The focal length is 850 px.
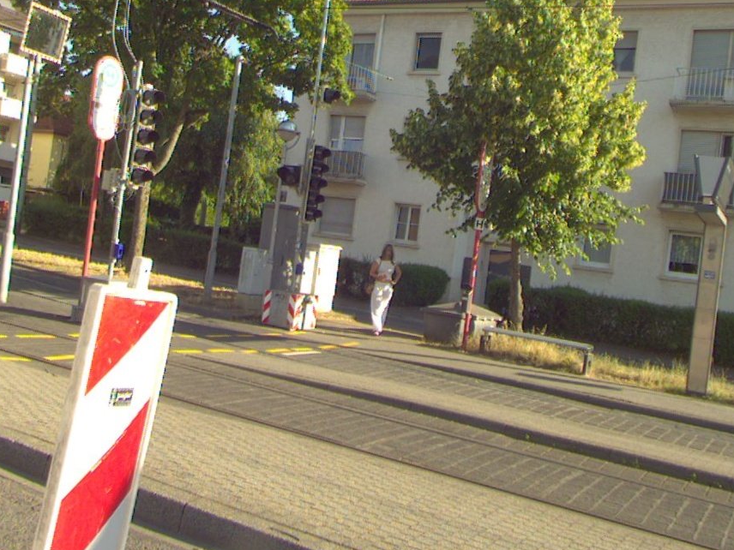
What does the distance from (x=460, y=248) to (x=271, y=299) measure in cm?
1405

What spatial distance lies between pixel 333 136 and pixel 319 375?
21.7 m

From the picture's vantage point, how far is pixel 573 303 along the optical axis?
879 inches

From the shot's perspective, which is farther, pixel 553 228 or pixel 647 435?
pixel 553 228

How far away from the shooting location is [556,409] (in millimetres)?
10917

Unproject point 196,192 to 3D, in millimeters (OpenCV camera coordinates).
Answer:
(-8223, -3839, 40280)

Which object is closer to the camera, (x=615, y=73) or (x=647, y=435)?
(x=647, y=435)

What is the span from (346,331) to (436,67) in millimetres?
15506

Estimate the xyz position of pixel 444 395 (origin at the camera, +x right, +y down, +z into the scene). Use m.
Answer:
(0.88, 1.33, 9.95)

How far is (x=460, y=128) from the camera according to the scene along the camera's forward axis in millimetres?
14957

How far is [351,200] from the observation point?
99.6 ft

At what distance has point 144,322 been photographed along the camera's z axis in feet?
44.4

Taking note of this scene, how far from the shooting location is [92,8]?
21.3 metres

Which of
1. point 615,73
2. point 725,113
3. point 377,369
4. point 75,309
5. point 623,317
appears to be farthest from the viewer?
point 725,113

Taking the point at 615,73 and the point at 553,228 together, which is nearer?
the point at 553,228

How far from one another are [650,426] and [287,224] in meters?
8.29

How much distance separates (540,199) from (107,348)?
8631 millimetres

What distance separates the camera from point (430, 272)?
26.3 meters

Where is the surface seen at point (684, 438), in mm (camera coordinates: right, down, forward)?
(3682, 1821, 10165)

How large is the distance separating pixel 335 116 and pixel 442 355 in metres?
18.0

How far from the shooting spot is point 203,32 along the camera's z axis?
19.6 m

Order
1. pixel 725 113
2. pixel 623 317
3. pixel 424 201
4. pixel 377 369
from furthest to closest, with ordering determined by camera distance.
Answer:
pixel 424 201, pixel 725 113, pixel 623 317, pixel 377 369

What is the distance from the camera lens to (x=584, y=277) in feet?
86.6
